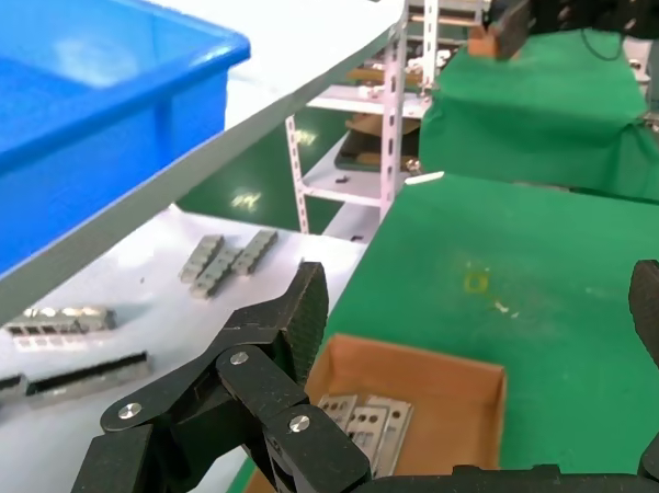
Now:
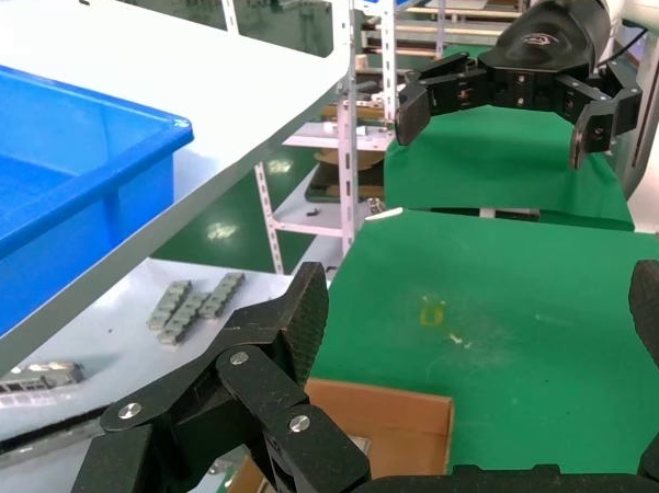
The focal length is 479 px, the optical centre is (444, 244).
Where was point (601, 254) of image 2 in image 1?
[654, 231]
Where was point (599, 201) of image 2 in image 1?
[643, 180]
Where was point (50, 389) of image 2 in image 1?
[83, 334]
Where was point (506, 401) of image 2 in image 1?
[557, 375]
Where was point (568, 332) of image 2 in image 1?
[621, 308]
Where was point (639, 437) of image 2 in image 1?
out of view
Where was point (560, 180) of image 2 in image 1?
[603, 156]
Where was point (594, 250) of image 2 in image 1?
[647, 226]
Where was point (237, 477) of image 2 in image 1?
hidden
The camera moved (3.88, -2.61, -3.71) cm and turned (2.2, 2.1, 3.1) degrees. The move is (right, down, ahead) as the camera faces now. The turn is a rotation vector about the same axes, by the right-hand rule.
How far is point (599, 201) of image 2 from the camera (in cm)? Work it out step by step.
In image 1: (643, 180)
Lens distortion: small
With the camera's turn undone = (643, 180) rotated by (-2.2, -2.1, -3.1) degrees = (619, 189)
Shift in x = 619 - 599 = 20 px
Pixels from centre = 619 - 444 = 175 px
Depth = (focal length * move right - pixels from centre * move ahead) / shift = (479 * 3.88 - 175 * (-3.71)) / 20 = (1858.52 - (-649.25)) / 20 = 2507.77 / 20 = 125.4 cm
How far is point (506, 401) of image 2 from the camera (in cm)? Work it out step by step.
In image 1: (557, 375)
Lens distortion: small
With the camera's turn undone = (557, 375) rotated by (-2.2, -2.1, -3.1) degrees = (547, 388)
Shift in x = 547 - 506 = 41 px
Pixels from centre = 547 - 444 = 103 px
Depth = (focal length * move right - pixels from centre * move ahead) / shift = (479 * 3.88 - 103 * (-3.71)) / 41 = (1858.52 - (-382.13)) / 41 = 2240.65 / 41 = 54.7 cm
